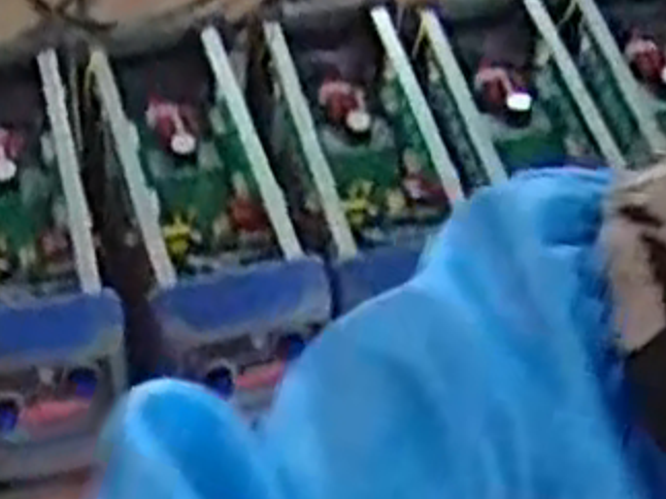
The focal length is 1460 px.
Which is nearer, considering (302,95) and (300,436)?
(300,436)

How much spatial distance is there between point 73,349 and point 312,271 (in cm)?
21.7

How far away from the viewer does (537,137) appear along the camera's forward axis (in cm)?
144.9

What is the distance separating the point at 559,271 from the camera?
0.340 meters

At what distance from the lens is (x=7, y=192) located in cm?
136.6

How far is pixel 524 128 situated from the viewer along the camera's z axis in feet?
4.732

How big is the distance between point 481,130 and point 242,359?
34.9cm

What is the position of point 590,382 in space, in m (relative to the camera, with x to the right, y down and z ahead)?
(0.057, 0.030, 0.332)

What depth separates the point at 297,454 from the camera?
0.347 meters

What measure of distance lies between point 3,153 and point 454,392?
111.7 cm

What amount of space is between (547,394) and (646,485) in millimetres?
32

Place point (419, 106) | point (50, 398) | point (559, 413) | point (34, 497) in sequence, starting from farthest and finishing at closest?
point (419, 106) > point (34, 497) > point (50, 398) > point (559, 413)

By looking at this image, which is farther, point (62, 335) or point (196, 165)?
point (196, 165)

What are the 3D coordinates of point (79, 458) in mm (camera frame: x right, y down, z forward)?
(-226, 186, 1299)

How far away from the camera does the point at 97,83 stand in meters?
1.456

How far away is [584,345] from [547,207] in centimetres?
3.4

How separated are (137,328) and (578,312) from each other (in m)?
0.946

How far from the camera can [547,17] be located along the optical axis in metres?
1.642

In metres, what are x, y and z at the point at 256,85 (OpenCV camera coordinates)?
(-0.084, -0.180, 1.588)

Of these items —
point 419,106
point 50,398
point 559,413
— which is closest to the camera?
point 559,413

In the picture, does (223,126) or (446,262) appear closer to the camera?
(446,262)

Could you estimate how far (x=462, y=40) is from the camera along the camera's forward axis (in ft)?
5.373

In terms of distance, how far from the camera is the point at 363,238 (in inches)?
53.61
